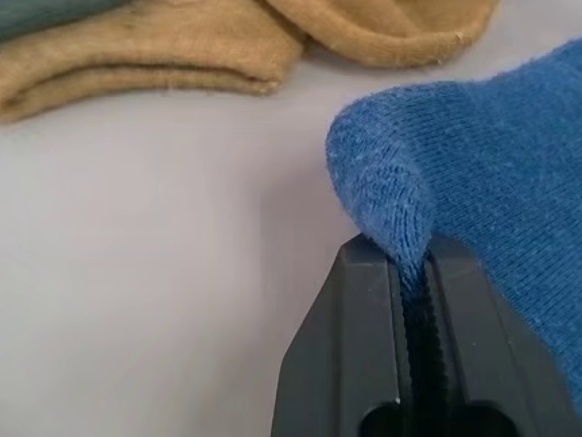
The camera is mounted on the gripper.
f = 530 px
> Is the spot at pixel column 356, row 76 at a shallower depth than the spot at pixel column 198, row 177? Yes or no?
no
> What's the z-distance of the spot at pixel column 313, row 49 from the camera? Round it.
~16 centimeters
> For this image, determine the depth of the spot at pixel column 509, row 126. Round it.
~12 centimeters
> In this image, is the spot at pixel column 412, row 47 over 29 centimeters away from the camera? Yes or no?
no
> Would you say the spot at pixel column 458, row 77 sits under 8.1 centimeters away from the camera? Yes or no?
no
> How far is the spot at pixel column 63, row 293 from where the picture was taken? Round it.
~11 centimeters
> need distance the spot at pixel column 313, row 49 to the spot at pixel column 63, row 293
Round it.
~10 centimeters
